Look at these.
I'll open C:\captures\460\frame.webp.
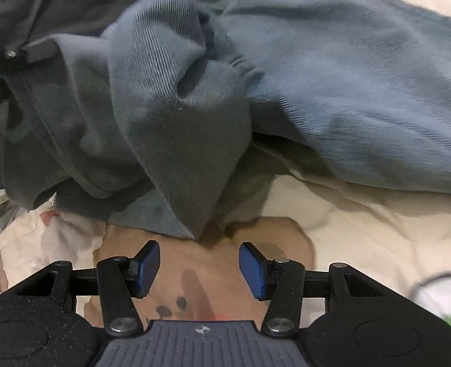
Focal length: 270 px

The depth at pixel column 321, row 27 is 20.8 centimeters.
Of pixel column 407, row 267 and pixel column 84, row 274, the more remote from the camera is pixel column 407, row 267.
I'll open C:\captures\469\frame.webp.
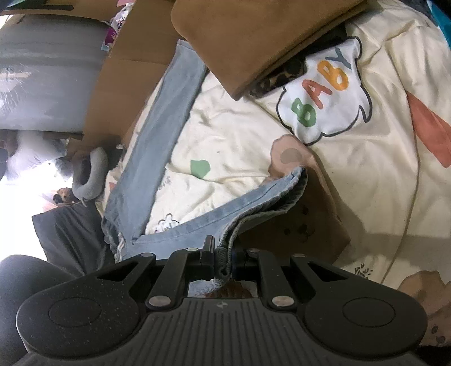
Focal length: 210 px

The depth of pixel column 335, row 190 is 25.3 centimeters.
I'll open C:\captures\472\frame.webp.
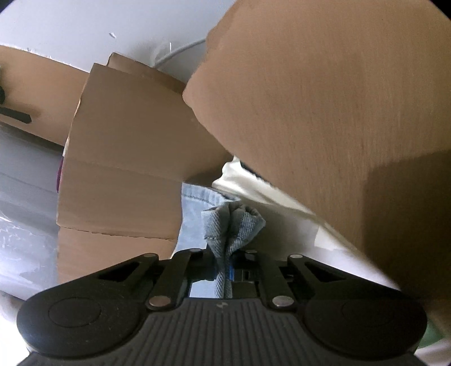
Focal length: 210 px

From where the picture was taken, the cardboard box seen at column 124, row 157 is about 23.5 centimeters away.
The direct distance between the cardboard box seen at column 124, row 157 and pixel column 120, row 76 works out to 10.1 centimeters.
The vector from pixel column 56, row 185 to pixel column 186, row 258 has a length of 48.4 centimeters.
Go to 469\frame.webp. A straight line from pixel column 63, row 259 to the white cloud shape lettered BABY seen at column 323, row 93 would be 114.8 centimeters long.
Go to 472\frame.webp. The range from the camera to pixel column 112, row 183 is 24.8 centimeters.
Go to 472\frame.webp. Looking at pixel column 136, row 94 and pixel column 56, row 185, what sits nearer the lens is pixel column 136, row 94.
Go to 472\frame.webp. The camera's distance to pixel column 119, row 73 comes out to 17.1 centimeters.
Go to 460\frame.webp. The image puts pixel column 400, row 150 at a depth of 12.2 centimeters.
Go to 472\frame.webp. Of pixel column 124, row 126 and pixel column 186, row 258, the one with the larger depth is pixel column 124, row 126.
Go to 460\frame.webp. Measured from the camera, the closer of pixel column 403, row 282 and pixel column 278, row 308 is pixel column 278, row 308.
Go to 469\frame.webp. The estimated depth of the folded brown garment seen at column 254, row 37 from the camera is 23.6 centimeters.
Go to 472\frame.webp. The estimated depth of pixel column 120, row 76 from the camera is 17.3 centimeters.
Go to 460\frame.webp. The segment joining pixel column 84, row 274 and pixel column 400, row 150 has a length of 15.9 centimeters.
